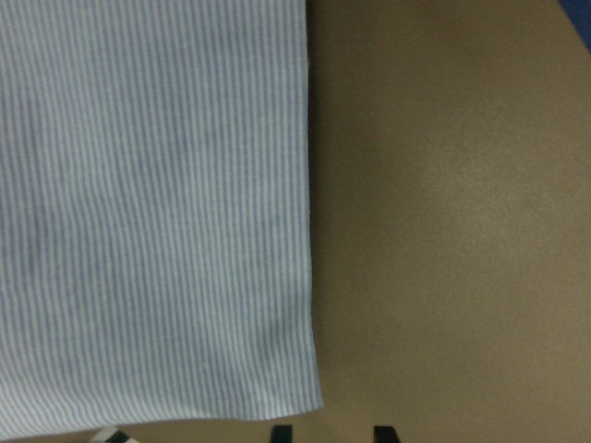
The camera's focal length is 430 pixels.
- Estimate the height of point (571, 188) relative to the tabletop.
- It's 0 mm up.
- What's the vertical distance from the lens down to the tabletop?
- The camera is at 167 mm.
